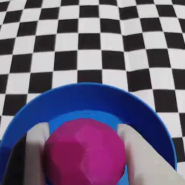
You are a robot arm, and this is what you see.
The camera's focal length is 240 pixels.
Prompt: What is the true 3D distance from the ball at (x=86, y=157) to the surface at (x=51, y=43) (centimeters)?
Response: 15.3 centimetres.

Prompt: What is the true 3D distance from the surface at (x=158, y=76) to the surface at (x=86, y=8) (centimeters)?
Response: 10.4 centimetres.

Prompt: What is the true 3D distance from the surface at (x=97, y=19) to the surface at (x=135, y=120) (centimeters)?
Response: 11.3 centimetres.

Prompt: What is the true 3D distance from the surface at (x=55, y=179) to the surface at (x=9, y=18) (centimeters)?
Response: 20.0 centimetres.

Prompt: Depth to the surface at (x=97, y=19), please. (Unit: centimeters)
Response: 22.5 centimetres.

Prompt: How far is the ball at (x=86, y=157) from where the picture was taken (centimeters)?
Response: 8.0 centimetres.

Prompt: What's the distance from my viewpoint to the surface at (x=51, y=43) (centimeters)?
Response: 21.3 centimetres.

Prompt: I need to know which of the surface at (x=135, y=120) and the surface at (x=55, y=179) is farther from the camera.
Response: The surface at (x=135, y=120).

